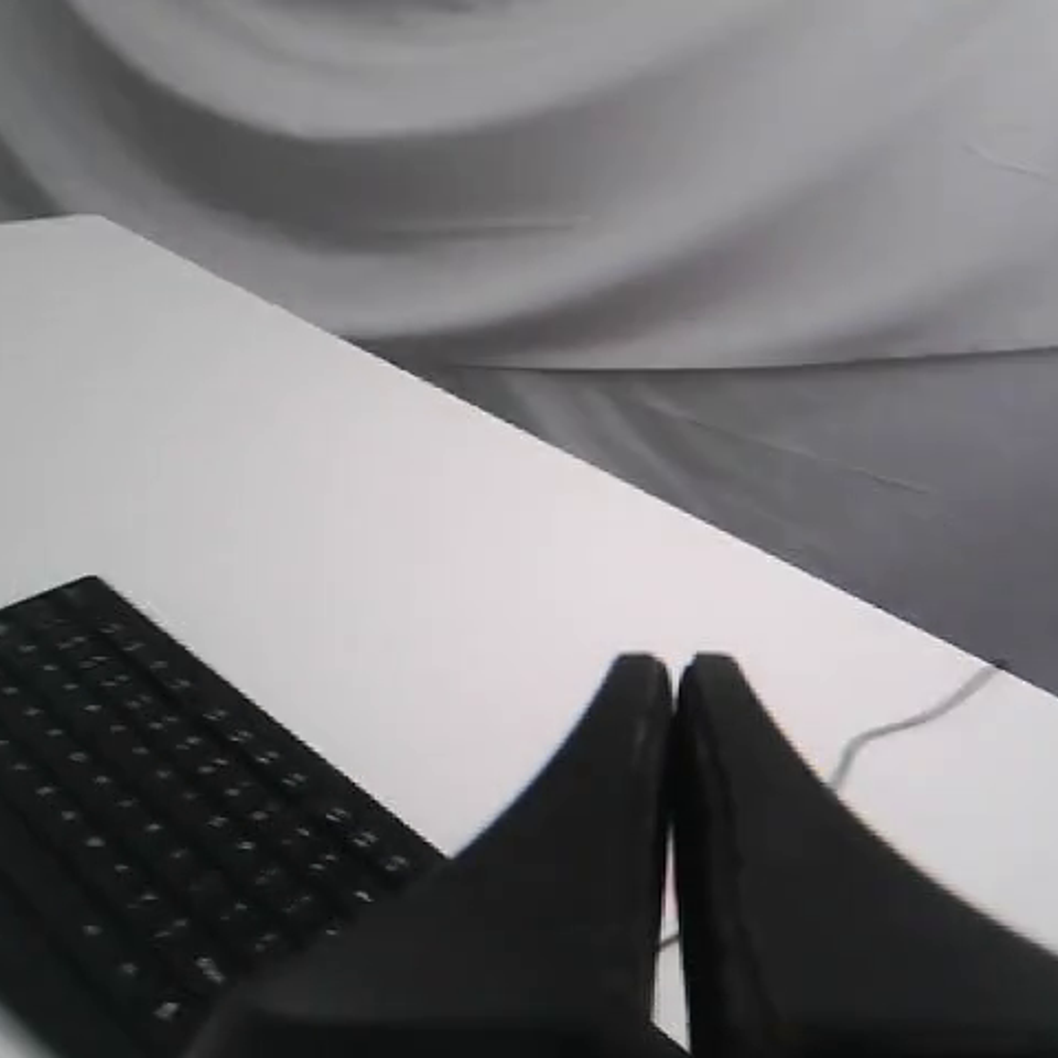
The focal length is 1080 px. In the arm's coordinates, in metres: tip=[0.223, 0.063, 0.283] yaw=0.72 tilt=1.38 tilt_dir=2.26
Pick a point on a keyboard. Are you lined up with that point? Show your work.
Keyboard: pixel (159, 843)
Spot straight below the gripper: below the image
Error right in the image ≈ -0.151 m
Error up in the image ≈ 0.216 m
Image right, in the arm's axes = (cos(yaw), sin(yaw)) = (cos(0.72), sin(0.72)) = (0.752, 0.659)
Image up, in the arm's axes = (-sin(yaw), cos(yaw)) = (-0.659, 0.752)
Move = error right · image right + error up · image up = -0.151 · (0.752, 0.659) + 0.216 · (-0.659, 0.752) = (-0.256, 0.063) m
Goal = tip + move = (0.223, 0.063) + (-0.256, 0.063) = (-0.033, 0.126) m
Length of the move = √((-0.256)² + 0.063²) = 0.264 m
Lined up (within 0.02 m)? 0.264 ≥ 0.02, so no
